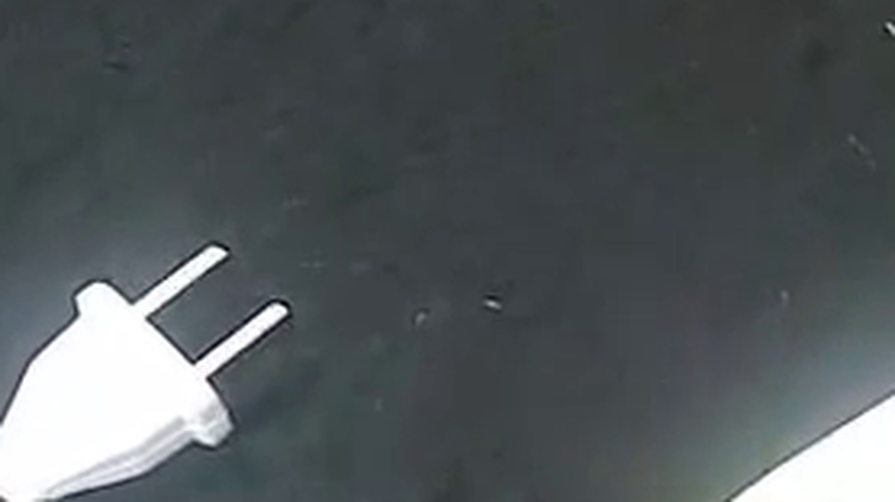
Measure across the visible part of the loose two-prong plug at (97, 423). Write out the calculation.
True span ≈ 2.1 cm
Opposite edges: (27, 367), (152, 468)
Apparent span = √((152 − 27)² + (468 − 367)²) = 161 px
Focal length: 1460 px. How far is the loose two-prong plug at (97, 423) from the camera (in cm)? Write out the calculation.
Distance from the camera = focal length × true span / apparent span = 1460 × 2.1 / 161 = 19.0 cm
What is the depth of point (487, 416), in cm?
20.3
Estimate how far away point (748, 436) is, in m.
0.20
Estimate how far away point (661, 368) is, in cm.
20.9
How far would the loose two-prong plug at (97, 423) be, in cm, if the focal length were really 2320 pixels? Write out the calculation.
Distance from the camera = focal length × true span / apparent span = 2320 × 2.1 / 161 = 30.3 cm
